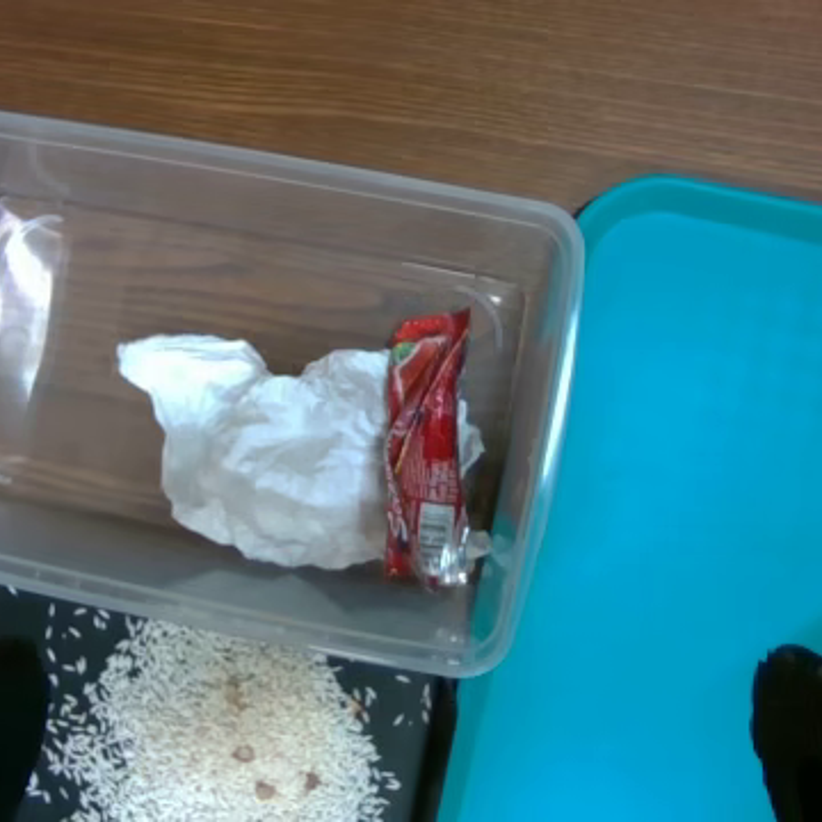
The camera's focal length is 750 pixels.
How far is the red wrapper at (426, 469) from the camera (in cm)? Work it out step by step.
Physical size ≈ 12.9 cm
Endpoints: (426, 585), (428, 316)
Apparent size = √((428 - 426)² + (585 - 316)²) = 269 px
Depth = focal length · physical size / apparent size = 750 · 12.9 / 269 = 36.0 cm
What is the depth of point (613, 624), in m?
0.371
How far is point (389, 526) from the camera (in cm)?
33.1
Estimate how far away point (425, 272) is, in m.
0.382
